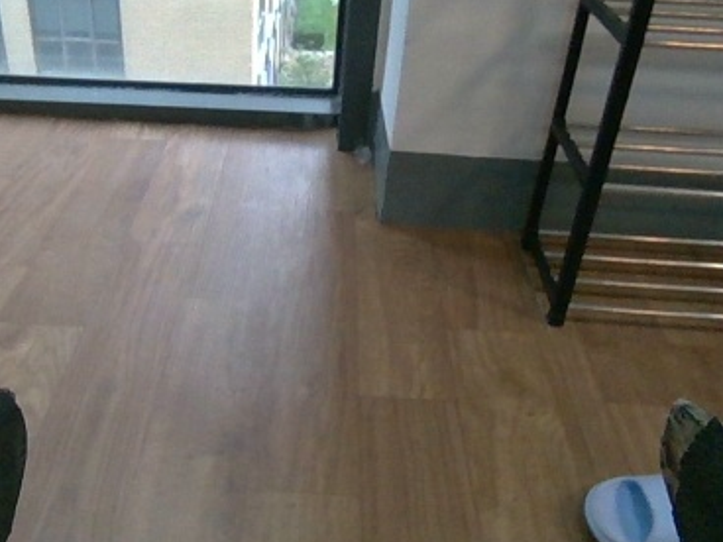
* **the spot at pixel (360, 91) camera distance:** 49.7 in
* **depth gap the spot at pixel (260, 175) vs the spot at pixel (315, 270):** 8.2 in
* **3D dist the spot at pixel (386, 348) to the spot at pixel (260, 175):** 17.7 in
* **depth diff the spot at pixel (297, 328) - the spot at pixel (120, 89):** -20.6 in
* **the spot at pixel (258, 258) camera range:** 40.6 in
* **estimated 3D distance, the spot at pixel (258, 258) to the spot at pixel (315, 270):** 3.1 in
